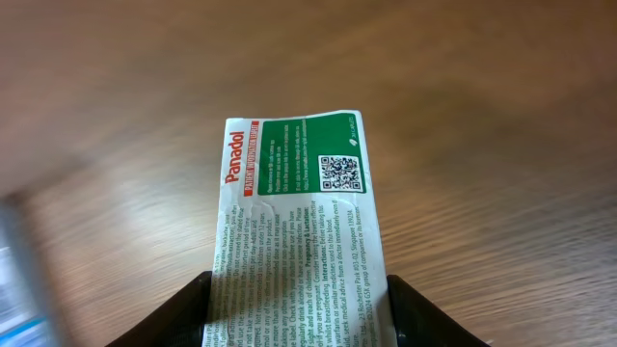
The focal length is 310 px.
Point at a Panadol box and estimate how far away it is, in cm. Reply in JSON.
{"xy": [300, 231], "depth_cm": 9.1}
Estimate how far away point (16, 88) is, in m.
0.250
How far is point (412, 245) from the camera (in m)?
0.185
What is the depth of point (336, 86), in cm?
19.1
